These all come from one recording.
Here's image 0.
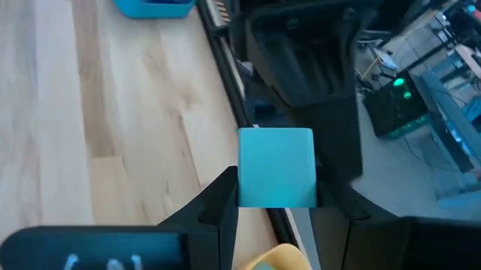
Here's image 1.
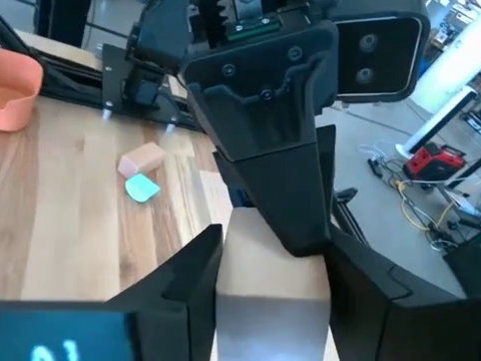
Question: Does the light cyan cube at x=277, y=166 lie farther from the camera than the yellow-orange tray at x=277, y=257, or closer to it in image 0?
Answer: closer

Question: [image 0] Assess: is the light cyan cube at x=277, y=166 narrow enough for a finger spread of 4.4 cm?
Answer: yes

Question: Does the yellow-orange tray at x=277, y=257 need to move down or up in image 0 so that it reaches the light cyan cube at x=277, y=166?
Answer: up

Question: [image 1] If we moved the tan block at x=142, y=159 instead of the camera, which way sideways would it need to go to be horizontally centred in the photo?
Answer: right

